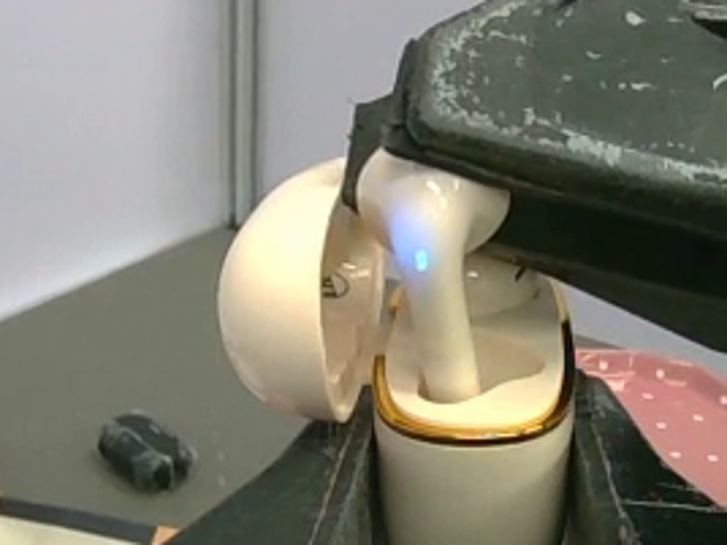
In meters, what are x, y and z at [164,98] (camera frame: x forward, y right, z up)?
(0.964, -0.175, 0.155)

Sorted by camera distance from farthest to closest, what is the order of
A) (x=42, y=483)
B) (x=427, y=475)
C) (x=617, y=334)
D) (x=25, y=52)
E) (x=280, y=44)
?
(x=280, y=44) → (x=617, y=334) → (x=25, y=52) → (x=42, y=483) → (x=427, y=475)

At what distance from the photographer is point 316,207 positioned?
0.119 meters

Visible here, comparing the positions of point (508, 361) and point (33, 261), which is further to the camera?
point (33, 261)

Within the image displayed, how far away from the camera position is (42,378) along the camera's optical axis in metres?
0.759

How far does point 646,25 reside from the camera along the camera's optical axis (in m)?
0.113

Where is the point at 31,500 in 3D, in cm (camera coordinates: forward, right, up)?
(62.7, -18.9, -13.0)

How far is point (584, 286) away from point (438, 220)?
3.3 cm

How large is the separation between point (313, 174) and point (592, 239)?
34 millimetres

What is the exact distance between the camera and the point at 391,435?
0.383ft

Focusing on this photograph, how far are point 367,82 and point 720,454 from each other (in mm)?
471

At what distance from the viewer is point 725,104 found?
4.45 inches

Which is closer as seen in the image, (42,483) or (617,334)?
(42,483)

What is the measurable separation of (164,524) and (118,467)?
6.0 cm

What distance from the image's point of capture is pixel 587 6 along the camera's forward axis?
0.112 metres

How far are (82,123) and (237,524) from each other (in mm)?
841

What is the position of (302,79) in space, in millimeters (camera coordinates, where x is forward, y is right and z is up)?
(1006, -56, 181)

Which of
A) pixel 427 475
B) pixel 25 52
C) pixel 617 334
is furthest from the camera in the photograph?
pixel 617 334

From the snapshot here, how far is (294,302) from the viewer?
11.4cm

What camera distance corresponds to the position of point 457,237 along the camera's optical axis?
4.35 inches

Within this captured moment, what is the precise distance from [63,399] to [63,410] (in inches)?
0.64

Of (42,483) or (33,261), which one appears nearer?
(42,483)

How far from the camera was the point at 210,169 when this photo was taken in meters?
1.043
